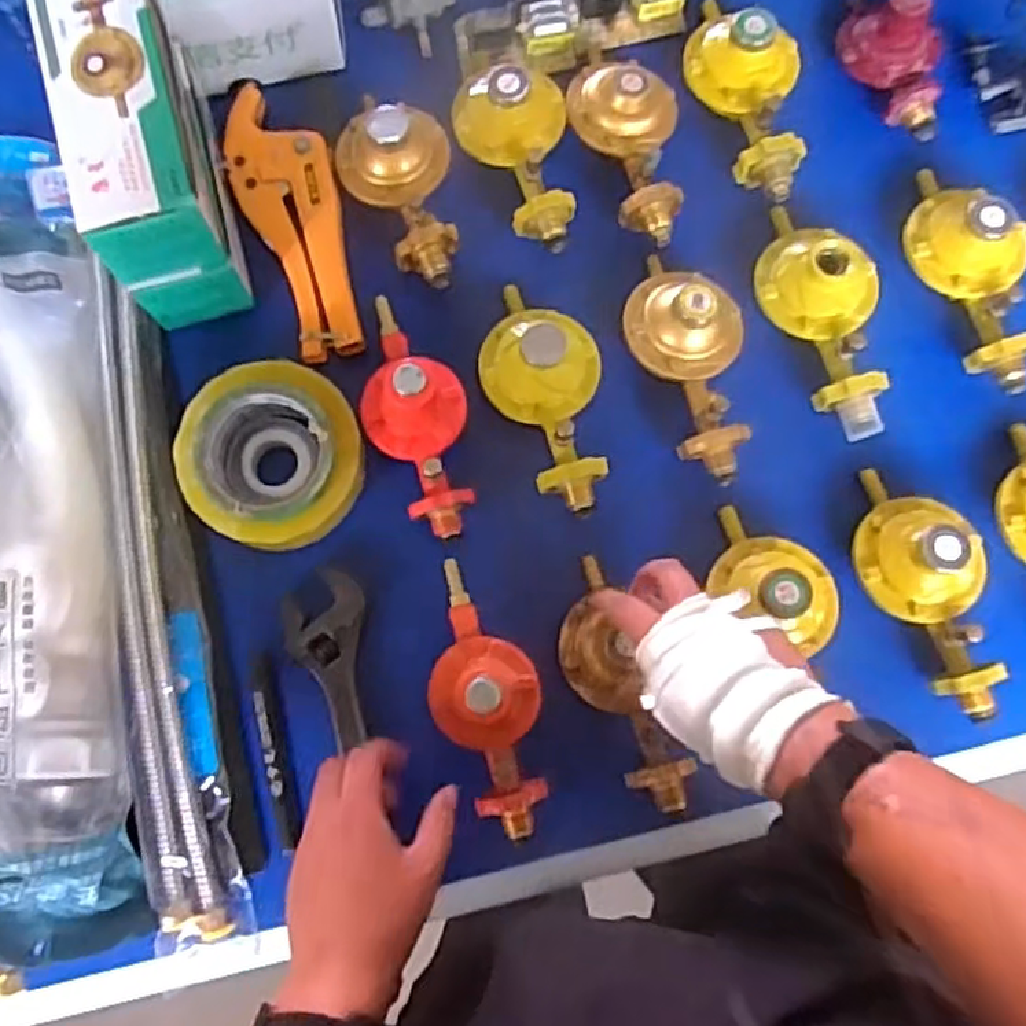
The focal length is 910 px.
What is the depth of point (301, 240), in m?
0.668
